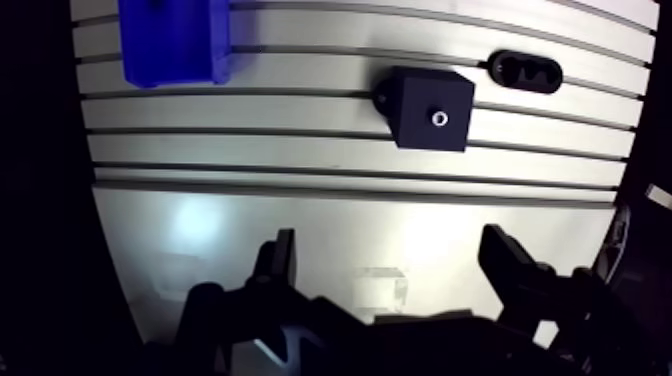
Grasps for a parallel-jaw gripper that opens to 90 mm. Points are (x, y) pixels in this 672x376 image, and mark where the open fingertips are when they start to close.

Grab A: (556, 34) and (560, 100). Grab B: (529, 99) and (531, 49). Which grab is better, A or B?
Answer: B

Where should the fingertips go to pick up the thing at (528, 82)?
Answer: [[524, 101], [531, 46]]

